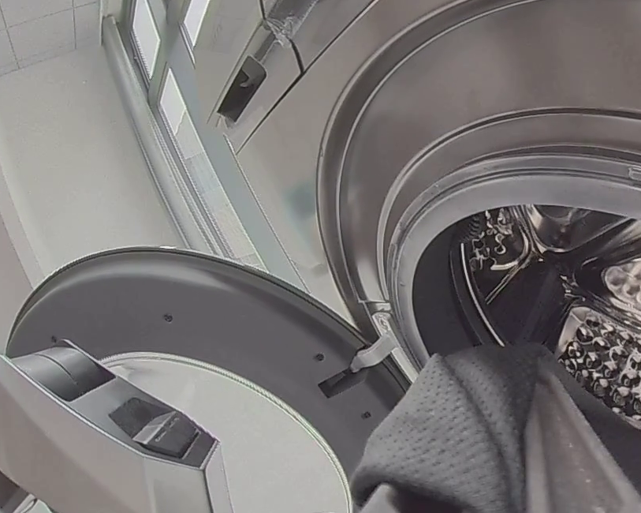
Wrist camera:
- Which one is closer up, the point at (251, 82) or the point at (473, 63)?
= point at (473, 63)
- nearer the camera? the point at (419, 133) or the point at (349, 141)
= point at (419, 133)
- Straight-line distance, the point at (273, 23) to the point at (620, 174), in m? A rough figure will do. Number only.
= 0.21
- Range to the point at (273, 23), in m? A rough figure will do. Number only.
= 0.22
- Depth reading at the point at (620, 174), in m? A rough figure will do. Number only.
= 0.11
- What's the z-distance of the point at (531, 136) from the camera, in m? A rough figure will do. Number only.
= 0.14
